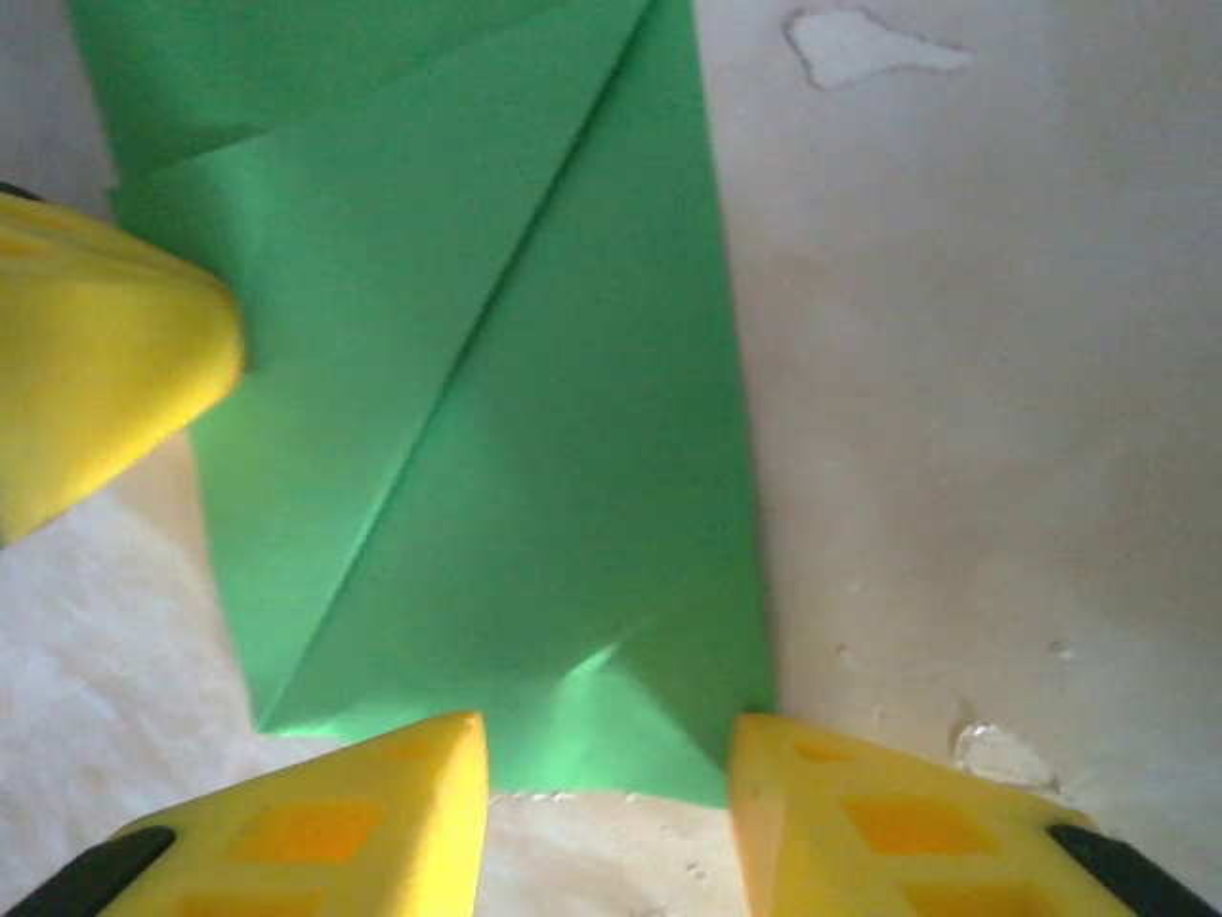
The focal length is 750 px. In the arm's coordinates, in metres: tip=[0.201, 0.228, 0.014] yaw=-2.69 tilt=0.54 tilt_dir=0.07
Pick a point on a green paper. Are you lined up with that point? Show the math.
Green paper: pixel (478, 469)
Where the gripper would land: (639, 724)
Error right in the picture ≈ -0.024 m
Error up in the picture ≈ 0.033 m
Picture right, in the arm's axes = (cos(yaw), sin(yaw)) = (cos(-2.69), sin(-2.69)) = (-0.900, -0.436)
Picture up, in the arm's axes = (-sin(yaw), cos(yaw)) = (0.436, -0.900)
Move = error right × picture right + error up × picture up = -0.024 × (-0.900, -0.436) + 0.033 × (0.436, -0.900) = (0.036, -0.019) m
New position = tip + move = (0.201, 0.228) + (0.036, -0.019) = (0.237, 0.209) m
Distance to move = √(0.036² + (-0.019)²) = 0.041 m
Lined up (within 0.02 m)? 0.041 ≥ 0.02, so no
